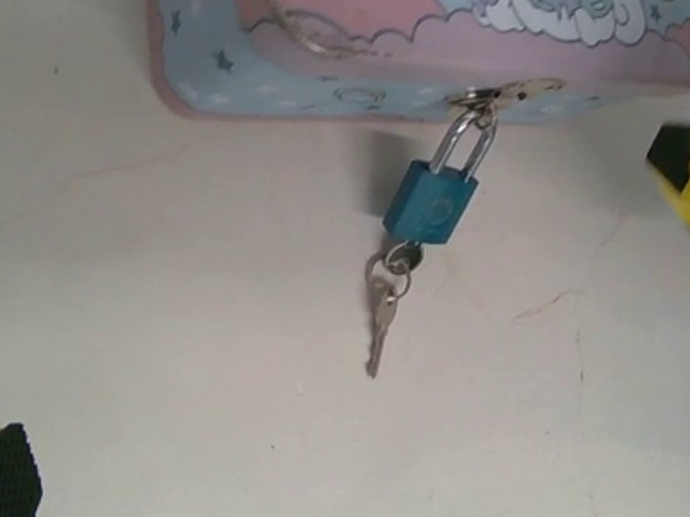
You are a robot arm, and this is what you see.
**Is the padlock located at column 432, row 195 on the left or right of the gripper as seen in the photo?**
right

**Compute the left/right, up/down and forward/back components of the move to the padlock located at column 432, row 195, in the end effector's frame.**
0.7 inches to the right, 0.8 inches down, 5.1 inches forward

